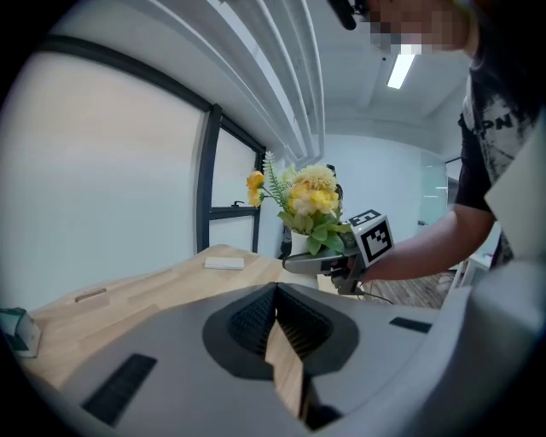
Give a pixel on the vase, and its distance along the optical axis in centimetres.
column 299, row 242, 21.4 centimeters

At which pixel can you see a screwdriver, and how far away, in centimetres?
Not visible.

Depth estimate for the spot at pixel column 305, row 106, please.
204.5 centimeters.

